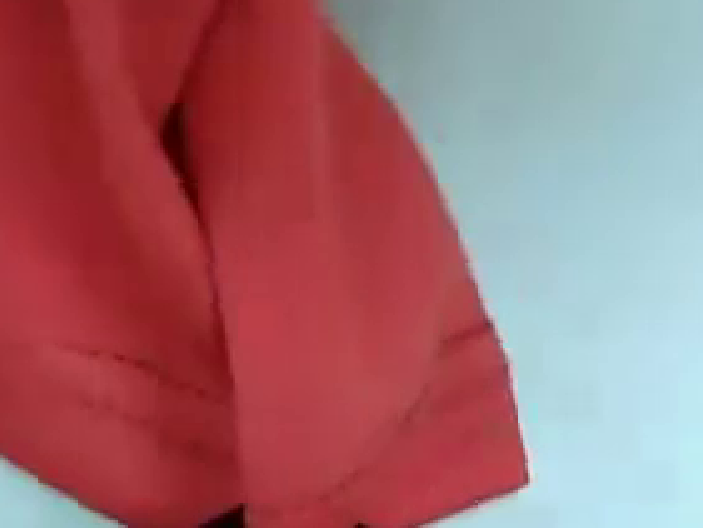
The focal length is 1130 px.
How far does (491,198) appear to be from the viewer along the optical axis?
16.6 cm

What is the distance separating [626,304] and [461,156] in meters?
0.033

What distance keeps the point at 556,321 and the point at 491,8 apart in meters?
0.046

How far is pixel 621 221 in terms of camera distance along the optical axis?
0.543ft

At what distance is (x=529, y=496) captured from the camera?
0.177 meters

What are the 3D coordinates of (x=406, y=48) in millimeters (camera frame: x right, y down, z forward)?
(8, -30, 162)

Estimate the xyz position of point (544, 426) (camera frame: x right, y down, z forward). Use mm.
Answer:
(30, 25, 174)

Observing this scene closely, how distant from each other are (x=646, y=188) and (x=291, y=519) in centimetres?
7.2

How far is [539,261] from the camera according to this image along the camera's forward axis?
0.168 meters

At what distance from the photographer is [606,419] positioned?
173 mm

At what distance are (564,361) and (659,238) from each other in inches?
0.90

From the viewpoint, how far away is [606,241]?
0.545ft

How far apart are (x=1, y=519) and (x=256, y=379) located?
7.5cm

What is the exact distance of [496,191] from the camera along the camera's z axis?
0.166 metres

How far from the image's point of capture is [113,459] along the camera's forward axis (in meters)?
0.164

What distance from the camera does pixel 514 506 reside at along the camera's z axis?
0.178m

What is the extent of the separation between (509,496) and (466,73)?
6.6 centimetres

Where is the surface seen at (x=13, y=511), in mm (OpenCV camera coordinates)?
(-56, 41, 184)
